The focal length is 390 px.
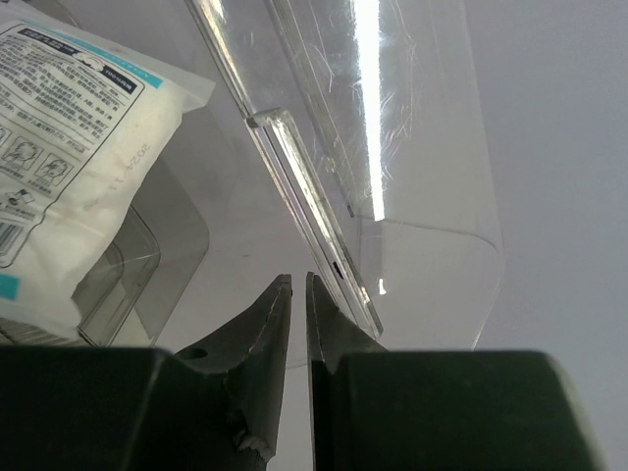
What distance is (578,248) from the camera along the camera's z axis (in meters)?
0.32

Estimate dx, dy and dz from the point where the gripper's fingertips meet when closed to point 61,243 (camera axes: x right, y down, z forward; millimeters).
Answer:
(-95, -16, 2)

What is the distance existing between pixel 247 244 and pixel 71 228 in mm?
231

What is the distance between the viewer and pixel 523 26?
0.850ft

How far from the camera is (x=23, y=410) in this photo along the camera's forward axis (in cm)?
3.0

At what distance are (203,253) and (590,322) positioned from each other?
37.2 centimetres

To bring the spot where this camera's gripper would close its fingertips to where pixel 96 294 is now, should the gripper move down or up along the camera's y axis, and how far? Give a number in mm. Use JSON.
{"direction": "down", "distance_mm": 37}

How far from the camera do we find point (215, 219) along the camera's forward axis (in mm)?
385

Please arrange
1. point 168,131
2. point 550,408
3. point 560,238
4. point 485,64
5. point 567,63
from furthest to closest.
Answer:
point 560,238
point 485,64
point 567,63
point 168,131
point 550,408

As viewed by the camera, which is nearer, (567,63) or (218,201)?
(567,63)

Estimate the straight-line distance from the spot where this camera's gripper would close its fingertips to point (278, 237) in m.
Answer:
0.23

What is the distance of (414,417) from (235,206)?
356 mm

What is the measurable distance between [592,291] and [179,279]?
0.38 m

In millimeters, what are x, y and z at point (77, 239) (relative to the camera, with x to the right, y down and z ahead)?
(-98, -1, 157)

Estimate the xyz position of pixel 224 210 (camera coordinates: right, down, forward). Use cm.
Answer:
(-8.8, -3.0, 37.7)

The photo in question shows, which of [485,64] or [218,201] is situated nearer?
[485,64]

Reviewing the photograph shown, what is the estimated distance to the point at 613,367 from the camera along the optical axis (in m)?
0.36

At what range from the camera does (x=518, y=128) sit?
0.988ft

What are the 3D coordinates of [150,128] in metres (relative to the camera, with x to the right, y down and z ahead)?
(-0.078, -0.054, 0.181)

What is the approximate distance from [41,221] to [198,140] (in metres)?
0.21

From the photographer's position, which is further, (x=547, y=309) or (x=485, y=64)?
(x=547, y=309)

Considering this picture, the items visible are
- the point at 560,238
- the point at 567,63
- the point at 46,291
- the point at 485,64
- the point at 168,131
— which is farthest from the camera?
the point at 560,238

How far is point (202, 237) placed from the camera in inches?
15.46

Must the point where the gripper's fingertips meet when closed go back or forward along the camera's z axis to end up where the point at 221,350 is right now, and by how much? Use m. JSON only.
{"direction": "back", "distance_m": 0.073}

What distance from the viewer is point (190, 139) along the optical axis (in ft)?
1.14

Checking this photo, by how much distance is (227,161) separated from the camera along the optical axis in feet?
1.14

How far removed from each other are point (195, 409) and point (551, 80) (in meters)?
0.32
